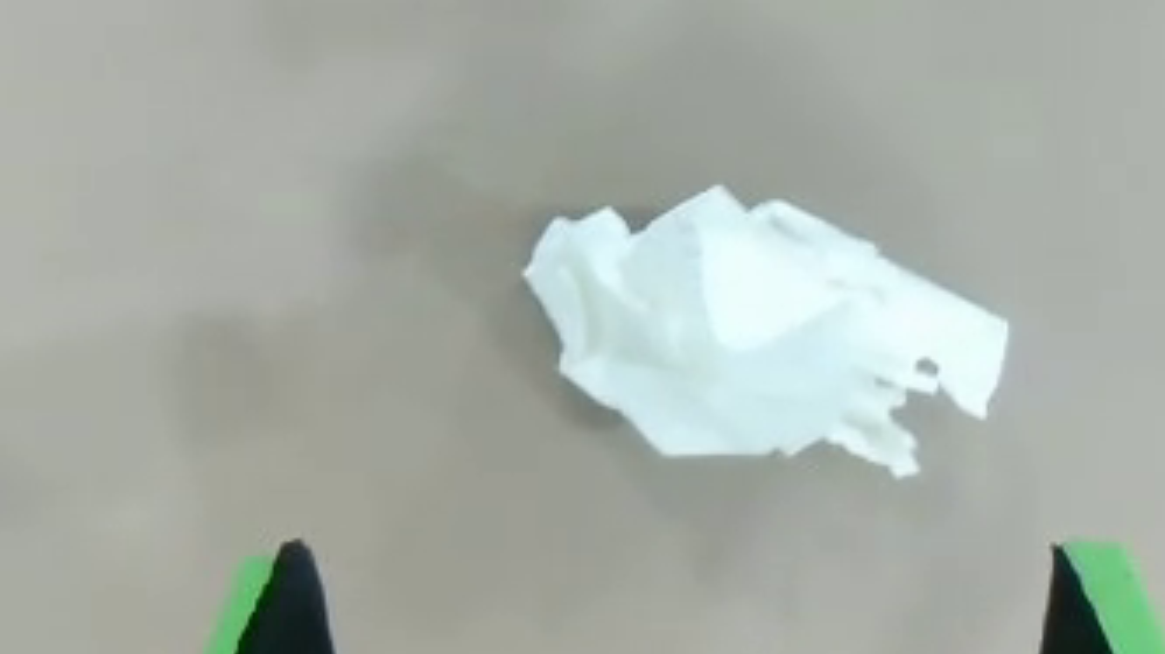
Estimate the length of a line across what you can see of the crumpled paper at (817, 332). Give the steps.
Real size: about 8.8 cm
Edge pixels: (540, 307), (1003, 350)
Size in pixels = sqrt((1003 - 540)^2 + (350 - 307)^2) = 465 px
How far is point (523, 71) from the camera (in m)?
0.239
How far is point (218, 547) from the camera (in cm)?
23.9
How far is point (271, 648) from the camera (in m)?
0.115
